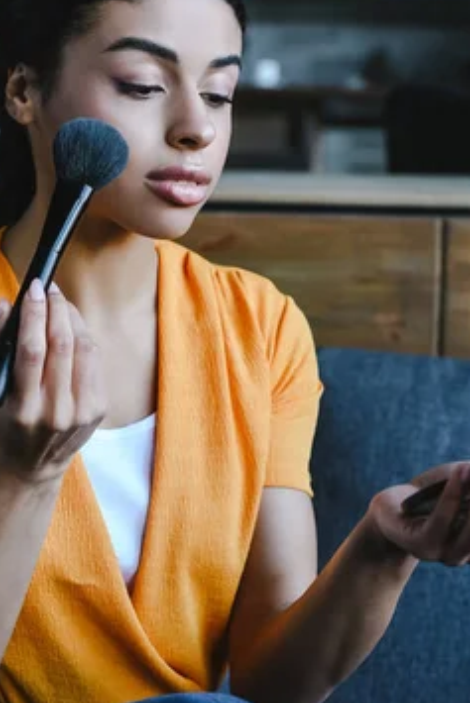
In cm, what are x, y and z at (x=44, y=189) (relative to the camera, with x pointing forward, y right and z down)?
(117, -15, -13)

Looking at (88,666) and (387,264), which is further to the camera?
(387,264)

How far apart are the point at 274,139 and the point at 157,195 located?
5.09 m

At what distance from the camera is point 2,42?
119cm

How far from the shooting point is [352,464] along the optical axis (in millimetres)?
1441

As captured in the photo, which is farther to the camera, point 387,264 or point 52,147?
point 387,264

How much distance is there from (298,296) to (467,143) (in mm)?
987

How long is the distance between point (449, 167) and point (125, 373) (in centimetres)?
142

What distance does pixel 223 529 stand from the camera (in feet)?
3.86

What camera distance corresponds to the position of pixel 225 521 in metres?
1.18

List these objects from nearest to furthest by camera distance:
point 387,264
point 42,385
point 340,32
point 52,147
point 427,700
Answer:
point 42,385 < point 52,147 < point 427,700 < point 387,264 < point 340,32

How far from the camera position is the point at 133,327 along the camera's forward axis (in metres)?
1.22

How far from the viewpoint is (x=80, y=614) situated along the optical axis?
112cm

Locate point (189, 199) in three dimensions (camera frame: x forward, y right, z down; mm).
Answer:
(1079, -33, -109)

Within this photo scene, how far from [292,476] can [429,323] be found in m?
0.45

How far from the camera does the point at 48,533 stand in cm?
111

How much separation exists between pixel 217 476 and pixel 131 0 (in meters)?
0.37

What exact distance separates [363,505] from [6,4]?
0.57 meters

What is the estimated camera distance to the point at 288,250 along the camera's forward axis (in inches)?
64.5

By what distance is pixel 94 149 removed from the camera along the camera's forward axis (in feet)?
3.16

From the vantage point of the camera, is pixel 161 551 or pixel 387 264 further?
pixel 387 264

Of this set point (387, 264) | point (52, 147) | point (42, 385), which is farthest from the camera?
point (387, 264)

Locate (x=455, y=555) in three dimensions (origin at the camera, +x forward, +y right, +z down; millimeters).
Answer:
(1007, 148, 137)
